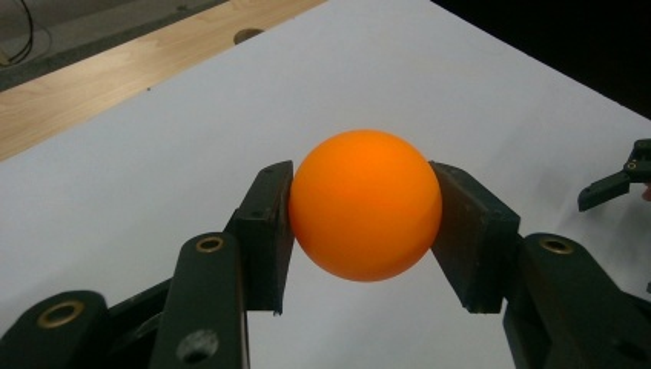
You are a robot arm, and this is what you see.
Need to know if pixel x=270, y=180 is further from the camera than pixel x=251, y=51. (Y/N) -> N
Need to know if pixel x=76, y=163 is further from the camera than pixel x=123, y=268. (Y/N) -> Y
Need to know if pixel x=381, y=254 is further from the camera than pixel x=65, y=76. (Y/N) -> N
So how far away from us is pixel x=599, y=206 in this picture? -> Approximately 32.1 cm.
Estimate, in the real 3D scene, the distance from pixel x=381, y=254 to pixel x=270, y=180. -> roughly 3.6 cm
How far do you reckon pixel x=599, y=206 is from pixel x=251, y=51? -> Roughly 39.2 cm in a straight line.
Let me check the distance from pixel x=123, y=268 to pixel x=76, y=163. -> Around 10.6 cm, point to point.
